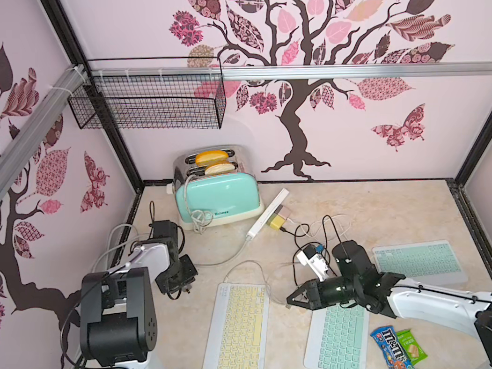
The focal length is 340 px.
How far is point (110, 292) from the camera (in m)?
0.535
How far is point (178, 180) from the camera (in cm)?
102.2
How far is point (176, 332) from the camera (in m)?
0.888
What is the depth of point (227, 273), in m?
1.004
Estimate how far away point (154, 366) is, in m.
0.581
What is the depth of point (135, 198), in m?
1.263
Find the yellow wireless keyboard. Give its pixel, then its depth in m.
(236, 343), 0.870 m
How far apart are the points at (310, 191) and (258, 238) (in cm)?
28.5
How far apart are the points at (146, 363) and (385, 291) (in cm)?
42.8
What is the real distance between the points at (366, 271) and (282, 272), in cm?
35.4
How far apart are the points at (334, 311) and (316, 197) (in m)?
0.426
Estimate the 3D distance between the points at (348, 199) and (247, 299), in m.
0.499
